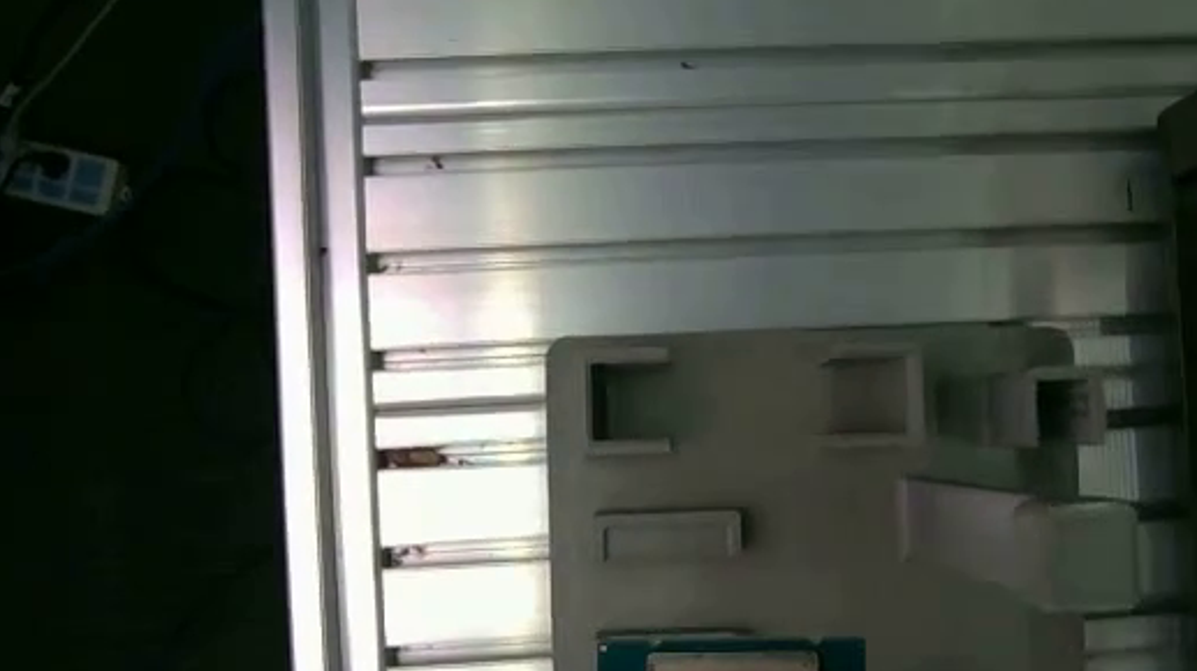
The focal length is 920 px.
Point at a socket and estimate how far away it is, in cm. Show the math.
Pixel: (86, 188)
Edges: (22, 198), (34, 141)
Size in pixels = √((34 - 22)² + (198 - 141)²) = 58 px
Actual size ≈ 7.2 cm
Depth = focal length × actual size / size in pixels = 920 × 7.2 / 58 = 114.2 cm
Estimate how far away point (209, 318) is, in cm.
115.4
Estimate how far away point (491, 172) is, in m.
0.373
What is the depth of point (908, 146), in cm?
38.5
